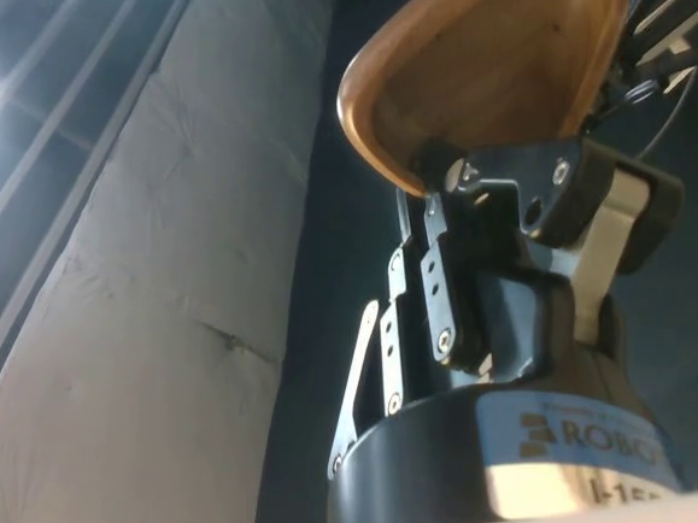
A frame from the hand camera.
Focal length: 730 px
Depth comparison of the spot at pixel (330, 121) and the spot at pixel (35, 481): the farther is the spot at pixel (330, 121).
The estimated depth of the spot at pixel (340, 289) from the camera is 2.23 m.
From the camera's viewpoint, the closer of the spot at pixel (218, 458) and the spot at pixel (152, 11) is the spot at pixel (218, 458).
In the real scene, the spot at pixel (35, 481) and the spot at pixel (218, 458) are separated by 0.45 m, point to point.
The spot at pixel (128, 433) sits 1.62 m from the camera.
